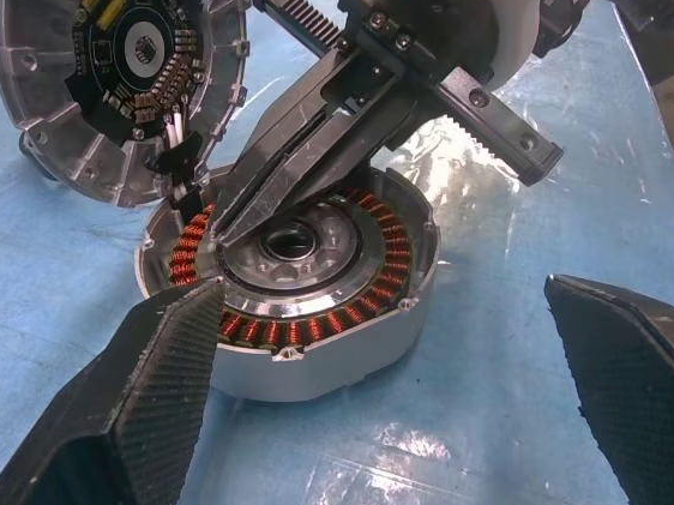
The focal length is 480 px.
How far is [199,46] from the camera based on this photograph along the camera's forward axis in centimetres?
14.3

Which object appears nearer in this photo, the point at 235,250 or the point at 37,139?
the point at 37,139

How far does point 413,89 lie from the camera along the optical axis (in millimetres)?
138

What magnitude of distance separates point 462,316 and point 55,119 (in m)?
0.133

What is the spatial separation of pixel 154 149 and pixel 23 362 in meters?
0.082

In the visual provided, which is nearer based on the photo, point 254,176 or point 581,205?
point 254,176

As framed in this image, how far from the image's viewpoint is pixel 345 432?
13.5 centimetres

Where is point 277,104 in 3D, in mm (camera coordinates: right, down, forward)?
(-18, -44, 140)

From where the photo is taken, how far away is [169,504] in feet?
0.246

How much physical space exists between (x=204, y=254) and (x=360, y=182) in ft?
0.185

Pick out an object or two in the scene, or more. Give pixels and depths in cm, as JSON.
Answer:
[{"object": "lid", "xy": [116, 66], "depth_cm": 12.1}]

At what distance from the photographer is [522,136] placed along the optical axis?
0.432ft

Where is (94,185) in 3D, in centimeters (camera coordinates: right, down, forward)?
(-6.2, -1.7, 12.0)

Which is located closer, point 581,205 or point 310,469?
point 310,469

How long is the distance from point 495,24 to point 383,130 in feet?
0.150

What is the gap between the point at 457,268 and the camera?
0.182 metres

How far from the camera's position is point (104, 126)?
4.76 inches

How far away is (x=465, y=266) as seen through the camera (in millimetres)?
182
